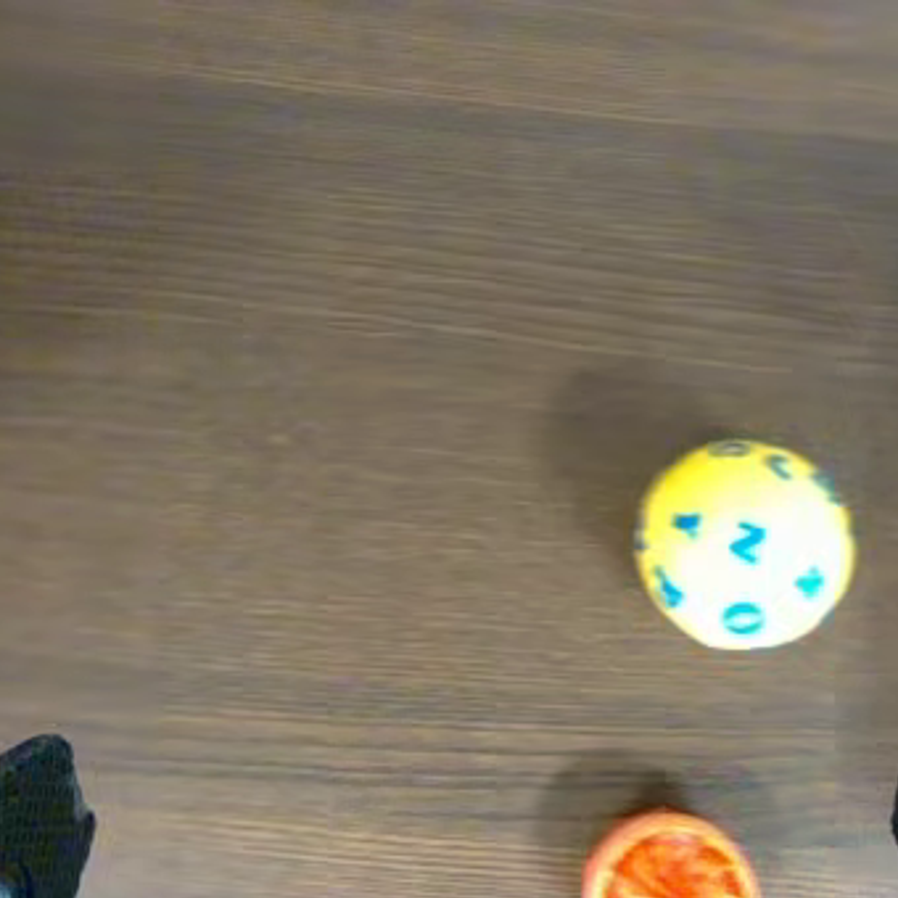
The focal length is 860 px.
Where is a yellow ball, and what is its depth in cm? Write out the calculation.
Position in the image: (746, 542)
Edges: (636, 559), (848, 529)
Span in the image = sqrt((848 - 636)^2 + (559 - 529)^2) = 214 px
True span: about 6.4 cm
Distance = focal length * true span / span in the image = 860 * 6.4 / 214 = 25.7 cm
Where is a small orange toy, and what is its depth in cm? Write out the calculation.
Position in the image: (669, 875)
Edges: (585, 880), (754, 880)
Span in the image = 754 - 585 = 169 px
True span: about 5.2 cm
Distance = focal length * true span / span in the image = 860 * 5.2 / 169 = 26.5 cm
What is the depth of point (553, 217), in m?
0.340
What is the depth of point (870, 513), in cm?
31.6
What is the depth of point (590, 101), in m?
0.354
